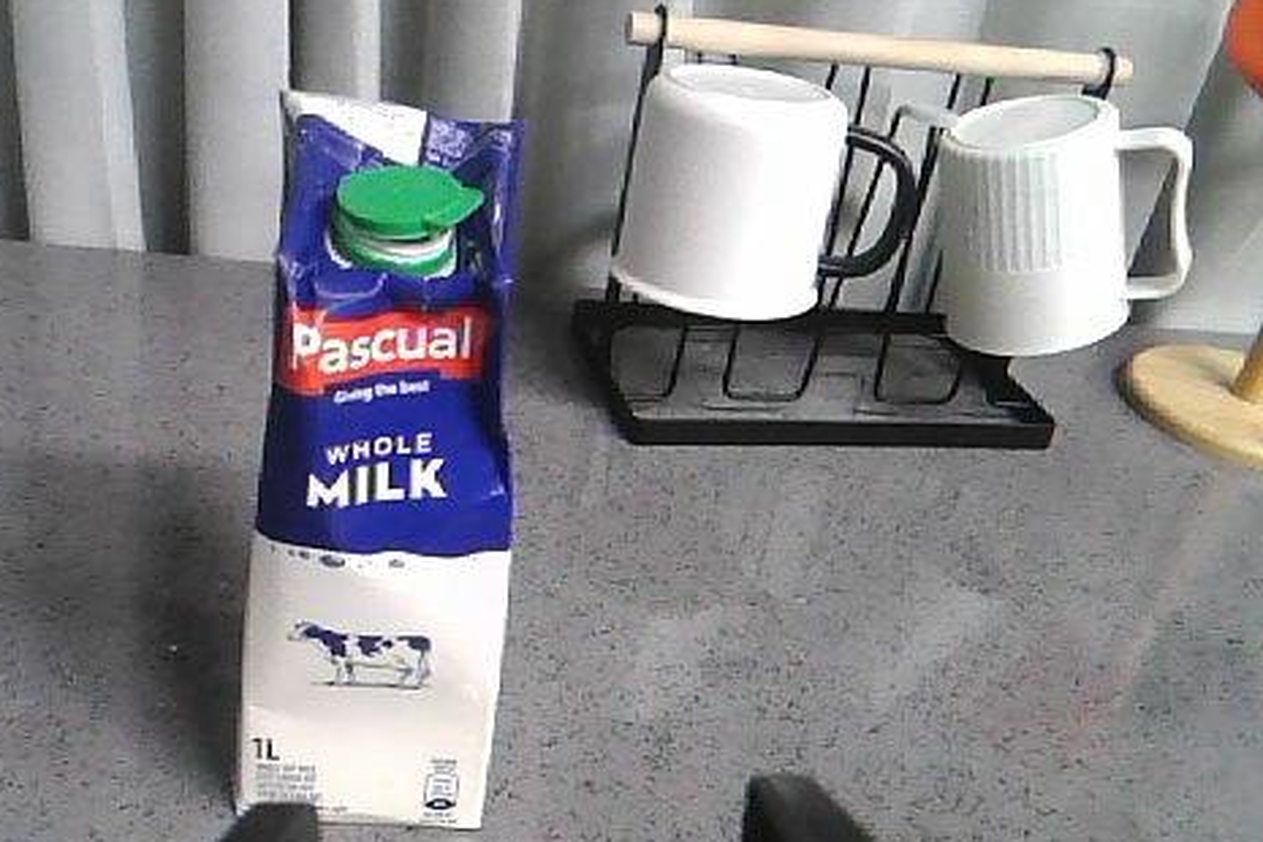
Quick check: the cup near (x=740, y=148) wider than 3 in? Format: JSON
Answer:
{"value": true}
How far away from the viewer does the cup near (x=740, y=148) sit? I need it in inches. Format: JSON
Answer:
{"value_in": 21.2}
